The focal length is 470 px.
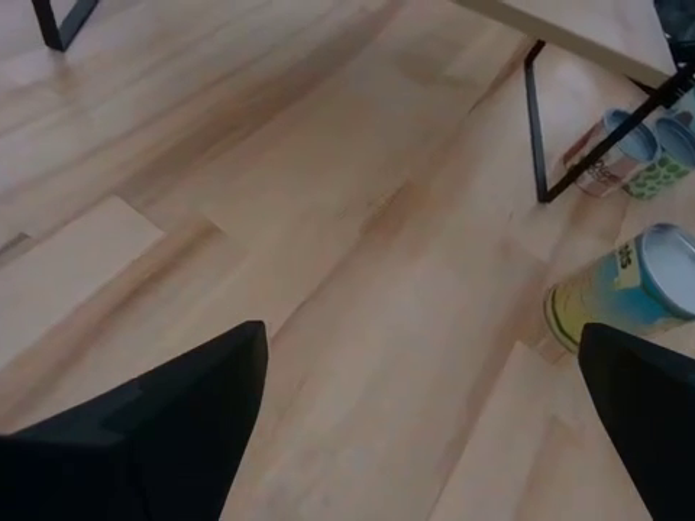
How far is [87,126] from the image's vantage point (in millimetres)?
323

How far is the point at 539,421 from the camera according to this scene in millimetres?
314

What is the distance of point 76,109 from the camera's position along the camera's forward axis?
1.070 ft

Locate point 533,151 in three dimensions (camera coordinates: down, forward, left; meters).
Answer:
(-0.107, 0.446, -0.183)

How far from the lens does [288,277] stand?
31.2 cm

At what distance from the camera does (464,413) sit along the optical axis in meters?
0.302

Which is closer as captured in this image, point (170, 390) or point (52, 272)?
point (170, 390)

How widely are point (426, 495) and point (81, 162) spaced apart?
0.295m

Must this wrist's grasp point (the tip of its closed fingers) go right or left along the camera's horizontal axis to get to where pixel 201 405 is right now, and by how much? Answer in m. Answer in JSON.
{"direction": "left", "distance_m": 0.043}

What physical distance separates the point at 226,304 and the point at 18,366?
0.345ft

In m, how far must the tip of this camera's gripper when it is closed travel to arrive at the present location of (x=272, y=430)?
0.186

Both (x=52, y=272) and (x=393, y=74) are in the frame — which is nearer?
(x=52, y=272)

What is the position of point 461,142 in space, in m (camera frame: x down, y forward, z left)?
(-0.108, 0.422, -0.104)

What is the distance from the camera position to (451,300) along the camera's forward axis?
340mm

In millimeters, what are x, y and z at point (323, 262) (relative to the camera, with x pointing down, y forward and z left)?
(2, 324, 16)

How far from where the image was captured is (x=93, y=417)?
65mm

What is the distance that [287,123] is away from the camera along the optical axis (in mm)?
373

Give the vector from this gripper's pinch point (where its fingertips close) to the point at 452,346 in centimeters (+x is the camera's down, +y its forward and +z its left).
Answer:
(4.0, 21.4, -5.4)

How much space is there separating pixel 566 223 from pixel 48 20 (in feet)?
1.396

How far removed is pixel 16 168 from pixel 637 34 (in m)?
0.412

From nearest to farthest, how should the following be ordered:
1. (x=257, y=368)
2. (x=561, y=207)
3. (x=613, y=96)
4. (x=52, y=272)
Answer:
(x=257, y=368)
(x=52, y=272)
(x=561, y=207)
(x=613, y=96)

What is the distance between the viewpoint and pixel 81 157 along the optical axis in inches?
12.25

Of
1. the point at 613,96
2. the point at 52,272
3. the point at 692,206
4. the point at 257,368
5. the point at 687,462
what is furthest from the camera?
the point at 613,96

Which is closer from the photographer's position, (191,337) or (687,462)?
(687,462)

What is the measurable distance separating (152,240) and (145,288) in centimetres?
3.2

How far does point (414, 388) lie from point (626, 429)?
22.0 cm

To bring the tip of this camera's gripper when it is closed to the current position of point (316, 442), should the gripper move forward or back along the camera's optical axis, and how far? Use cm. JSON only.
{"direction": "forward", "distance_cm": 16.2}
